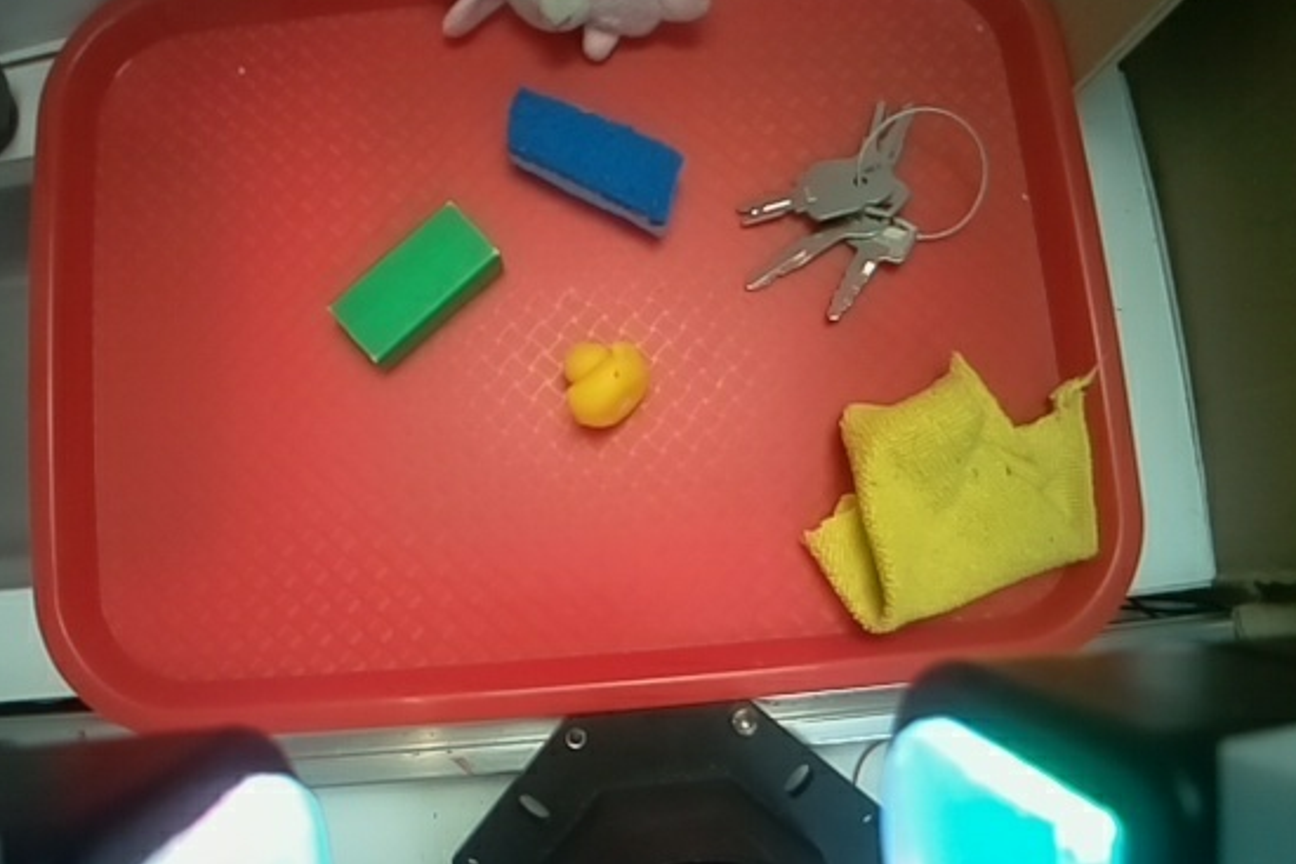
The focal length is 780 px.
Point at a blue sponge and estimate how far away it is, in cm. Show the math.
Location: (597, 156)
Edges: (507, 116), (674, 197)
Size in pixels = √((674 - 507)² + (197 - 116)²) = 186 px
Real size ≈ 7.0 cm
Depth = focal length · real size / size in pixels = 780 · 7.0 / 186 = 29.4 cm
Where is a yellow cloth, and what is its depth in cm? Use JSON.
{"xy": [962, 495], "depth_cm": 27.1}
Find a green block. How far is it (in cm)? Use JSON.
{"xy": [418, 281], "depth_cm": 28.0}
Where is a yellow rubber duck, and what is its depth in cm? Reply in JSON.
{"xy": [606, 382], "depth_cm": 26.4}
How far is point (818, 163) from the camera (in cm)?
29.7
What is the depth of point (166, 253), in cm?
29.1
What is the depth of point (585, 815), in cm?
26.1
